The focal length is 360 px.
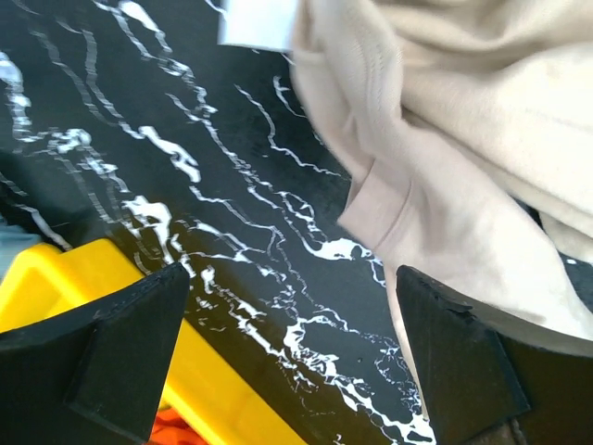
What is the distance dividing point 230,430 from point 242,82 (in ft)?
0.748

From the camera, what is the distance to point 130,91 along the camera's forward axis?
0.239m

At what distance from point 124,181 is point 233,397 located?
0.182 m

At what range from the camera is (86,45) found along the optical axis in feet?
0.776

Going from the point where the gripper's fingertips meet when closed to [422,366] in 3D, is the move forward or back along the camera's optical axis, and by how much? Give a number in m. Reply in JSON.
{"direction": "back", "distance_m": 0.028}

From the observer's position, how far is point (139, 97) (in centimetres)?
23.8

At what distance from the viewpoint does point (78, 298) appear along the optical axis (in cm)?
22.9

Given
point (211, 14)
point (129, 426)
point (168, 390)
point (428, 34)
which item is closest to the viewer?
point (129, 426)

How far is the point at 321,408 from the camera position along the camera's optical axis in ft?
0.936

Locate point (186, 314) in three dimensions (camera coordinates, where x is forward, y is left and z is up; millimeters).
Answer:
(293, 90, -72)

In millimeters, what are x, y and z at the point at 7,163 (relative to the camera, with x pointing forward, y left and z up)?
(296, 240, 52)

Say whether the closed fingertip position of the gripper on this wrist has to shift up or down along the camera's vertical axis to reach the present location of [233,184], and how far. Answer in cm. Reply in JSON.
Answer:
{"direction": "up", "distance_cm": 4.7}

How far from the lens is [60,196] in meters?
0.290

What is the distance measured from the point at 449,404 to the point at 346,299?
0.474 feet

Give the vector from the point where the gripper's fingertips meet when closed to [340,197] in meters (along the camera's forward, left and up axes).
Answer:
(0.071, -0.028, 0.037)

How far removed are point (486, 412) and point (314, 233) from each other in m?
0.161

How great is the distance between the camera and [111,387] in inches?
3.50

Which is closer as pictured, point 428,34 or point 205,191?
point 428,34

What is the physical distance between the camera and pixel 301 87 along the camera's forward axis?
0.193 m

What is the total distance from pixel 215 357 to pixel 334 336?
0.336 ft

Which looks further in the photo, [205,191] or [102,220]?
[102,220]

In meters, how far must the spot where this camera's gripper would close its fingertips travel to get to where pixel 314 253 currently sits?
0.091

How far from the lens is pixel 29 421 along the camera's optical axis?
65 mm

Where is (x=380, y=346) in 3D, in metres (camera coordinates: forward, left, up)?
(0.249, -0.057, -0.083)

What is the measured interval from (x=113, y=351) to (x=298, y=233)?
0.516ft

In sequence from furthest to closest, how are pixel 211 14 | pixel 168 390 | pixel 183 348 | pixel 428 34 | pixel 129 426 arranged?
pixel 183 348 → pixel 168 390 → pixel 211 14 → pixel 428 34 → pixel 129 426

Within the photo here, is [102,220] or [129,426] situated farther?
[102,220]
